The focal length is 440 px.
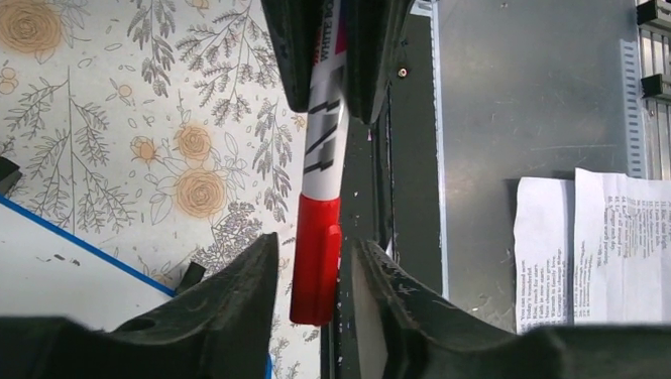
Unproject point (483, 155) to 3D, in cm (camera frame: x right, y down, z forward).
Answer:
(16.6, -3.8, 49.3)

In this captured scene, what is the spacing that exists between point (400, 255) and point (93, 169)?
28.1cm

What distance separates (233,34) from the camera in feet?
1.229

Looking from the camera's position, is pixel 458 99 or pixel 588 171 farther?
pixel 588 171

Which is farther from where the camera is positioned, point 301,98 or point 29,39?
point 29,39

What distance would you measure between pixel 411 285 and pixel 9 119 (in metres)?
0.322

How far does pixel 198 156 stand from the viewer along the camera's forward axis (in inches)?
13.86

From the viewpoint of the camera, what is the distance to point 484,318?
47.4 centimetres

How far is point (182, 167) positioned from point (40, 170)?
0.322ft

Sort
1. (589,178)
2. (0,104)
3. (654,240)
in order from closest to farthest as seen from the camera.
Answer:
(0,104) < (589,178) < (654,240)

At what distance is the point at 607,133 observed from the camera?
603mm

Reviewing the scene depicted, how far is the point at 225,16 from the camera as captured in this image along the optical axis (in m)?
0.372

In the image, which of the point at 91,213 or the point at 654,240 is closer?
the point at 91,213

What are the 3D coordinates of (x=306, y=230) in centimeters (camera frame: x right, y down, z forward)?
(-0.8, 1.1, 11.4)

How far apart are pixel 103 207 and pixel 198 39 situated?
6.17 inches

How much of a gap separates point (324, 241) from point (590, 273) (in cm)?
54.1

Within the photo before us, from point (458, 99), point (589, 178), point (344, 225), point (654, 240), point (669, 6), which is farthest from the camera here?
point (669, 6)

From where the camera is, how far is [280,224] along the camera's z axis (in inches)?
14.95

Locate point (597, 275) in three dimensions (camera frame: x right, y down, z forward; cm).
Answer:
(32.7, 10.8, 54.7)

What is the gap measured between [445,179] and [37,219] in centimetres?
36.6

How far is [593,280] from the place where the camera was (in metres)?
0.544

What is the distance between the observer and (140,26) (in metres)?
0.340

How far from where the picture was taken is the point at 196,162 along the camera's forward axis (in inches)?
13.83
